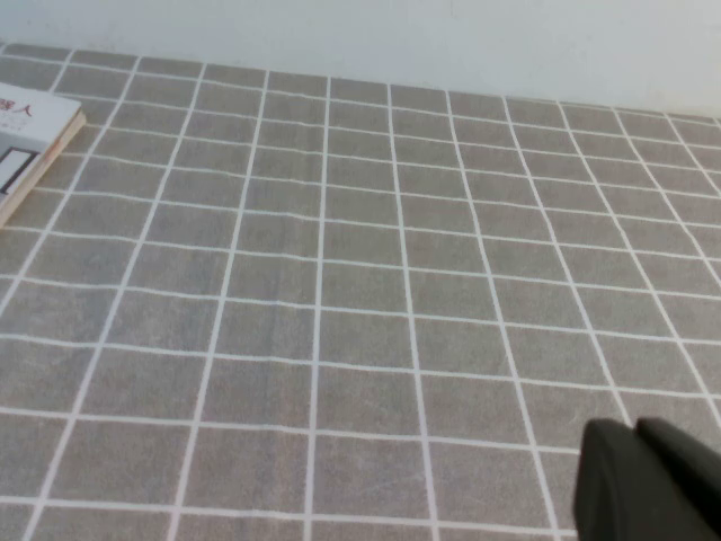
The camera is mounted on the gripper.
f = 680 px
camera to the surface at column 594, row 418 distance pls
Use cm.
I'd estimate 31.9 cm.
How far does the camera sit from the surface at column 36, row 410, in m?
I'd estimate 0.275 m.
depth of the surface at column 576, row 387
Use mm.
About 333 mm.
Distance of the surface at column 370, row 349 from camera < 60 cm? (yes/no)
yes
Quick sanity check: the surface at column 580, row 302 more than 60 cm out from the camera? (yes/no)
no
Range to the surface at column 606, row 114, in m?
Around 0.578 m.
